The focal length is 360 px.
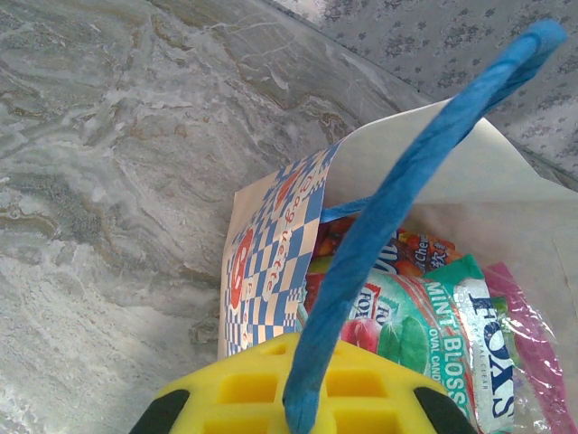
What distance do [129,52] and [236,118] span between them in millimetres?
132

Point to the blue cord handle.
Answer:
(396, 200)

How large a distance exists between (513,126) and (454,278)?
58.6cm

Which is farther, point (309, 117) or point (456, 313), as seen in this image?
point (309, 117)

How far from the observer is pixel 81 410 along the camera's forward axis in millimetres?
291

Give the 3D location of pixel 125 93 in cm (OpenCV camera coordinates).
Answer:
(-17.6, -13.0, 37.0)

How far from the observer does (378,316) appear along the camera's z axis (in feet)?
0.705

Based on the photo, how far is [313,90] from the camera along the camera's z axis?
490 millimetres

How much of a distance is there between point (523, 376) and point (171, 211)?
332mm

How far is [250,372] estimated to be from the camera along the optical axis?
0.070 metres

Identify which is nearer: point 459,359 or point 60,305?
point 459,359

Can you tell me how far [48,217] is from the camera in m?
0.312

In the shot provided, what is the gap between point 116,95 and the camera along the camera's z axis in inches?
14.37

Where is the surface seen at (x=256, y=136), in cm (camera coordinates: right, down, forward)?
(-4.4, -9.8, 43.0)

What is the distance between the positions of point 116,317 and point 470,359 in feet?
0.943

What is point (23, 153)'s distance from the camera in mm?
315

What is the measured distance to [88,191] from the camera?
332mm

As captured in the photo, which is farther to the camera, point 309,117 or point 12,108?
point 309,117
